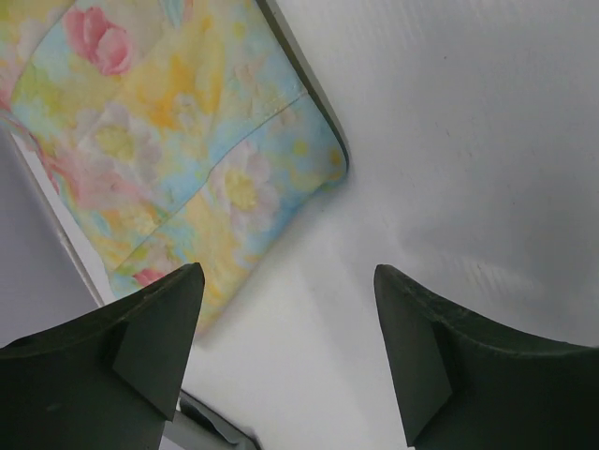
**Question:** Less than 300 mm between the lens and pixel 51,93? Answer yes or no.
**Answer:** yes

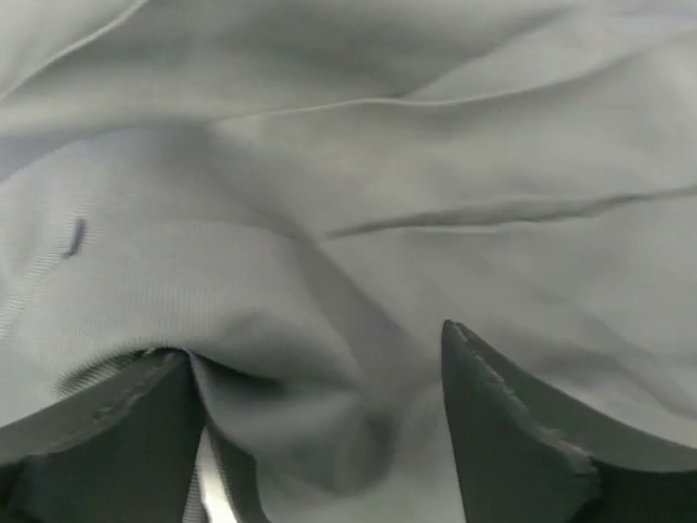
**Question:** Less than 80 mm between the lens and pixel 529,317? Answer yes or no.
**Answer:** no

